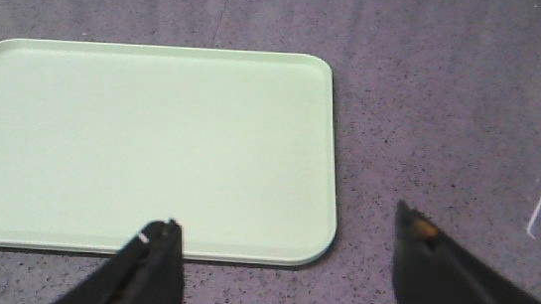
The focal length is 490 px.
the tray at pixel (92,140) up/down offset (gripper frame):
9.9 cm down.
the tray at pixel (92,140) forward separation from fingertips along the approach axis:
29.9 cm.
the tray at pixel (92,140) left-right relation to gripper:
Left.
